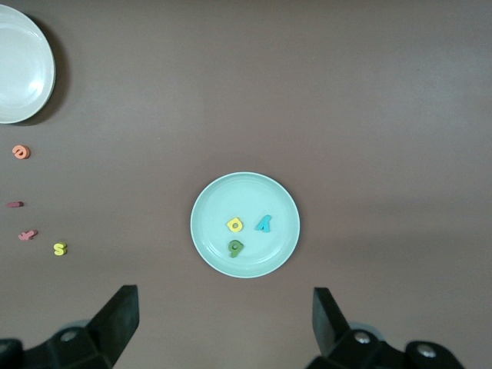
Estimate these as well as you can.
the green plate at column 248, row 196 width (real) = 19.7 cm
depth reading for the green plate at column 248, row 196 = 54.9 cm
